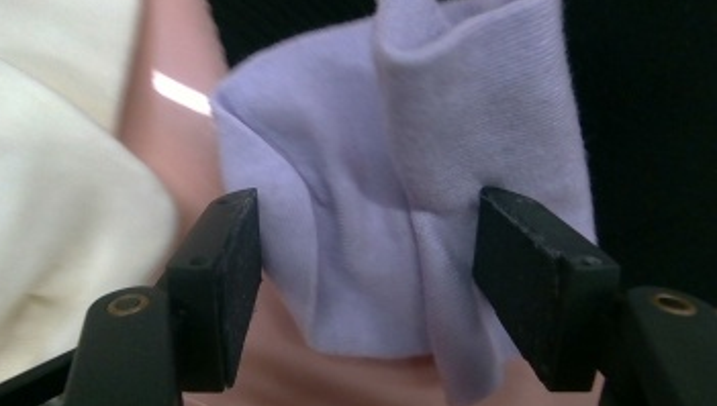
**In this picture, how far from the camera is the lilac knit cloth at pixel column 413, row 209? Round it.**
10 cm.

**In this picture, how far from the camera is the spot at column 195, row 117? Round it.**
12 cm.

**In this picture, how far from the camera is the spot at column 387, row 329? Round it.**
10 cm.

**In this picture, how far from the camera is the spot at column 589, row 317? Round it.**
7 cm.

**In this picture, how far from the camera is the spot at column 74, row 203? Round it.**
10 cm.

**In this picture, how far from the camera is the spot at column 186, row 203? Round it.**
12 cm.

